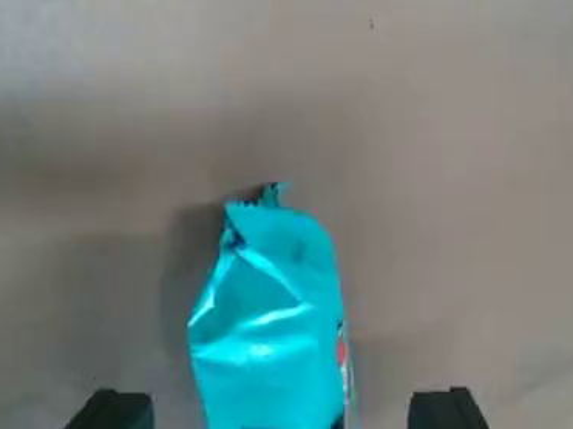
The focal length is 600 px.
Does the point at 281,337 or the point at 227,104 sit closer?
the point at 281,337

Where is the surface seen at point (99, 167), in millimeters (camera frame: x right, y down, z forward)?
(-51, -13, 167)

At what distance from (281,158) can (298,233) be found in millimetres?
31

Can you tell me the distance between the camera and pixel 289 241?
0.513 feet

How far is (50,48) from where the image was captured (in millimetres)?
157

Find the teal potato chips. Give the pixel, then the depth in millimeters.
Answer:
(275, 363), 146 millimeters

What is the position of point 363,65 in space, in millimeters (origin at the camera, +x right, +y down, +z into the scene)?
(25, -47, 188)

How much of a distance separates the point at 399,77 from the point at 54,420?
0.148m

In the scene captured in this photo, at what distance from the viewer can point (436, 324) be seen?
0.219m

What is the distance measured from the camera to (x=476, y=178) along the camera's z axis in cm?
21.1

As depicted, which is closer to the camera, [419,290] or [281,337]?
[281,337]

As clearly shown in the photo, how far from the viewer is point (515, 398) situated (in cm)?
24.0

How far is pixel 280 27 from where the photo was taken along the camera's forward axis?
0.177 meters

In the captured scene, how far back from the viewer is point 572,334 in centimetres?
24.5

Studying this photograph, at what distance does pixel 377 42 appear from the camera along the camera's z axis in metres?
0.188

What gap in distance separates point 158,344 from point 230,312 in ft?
0.156

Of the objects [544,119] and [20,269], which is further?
[544,119]

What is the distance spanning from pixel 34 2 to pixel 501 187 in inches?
6.37
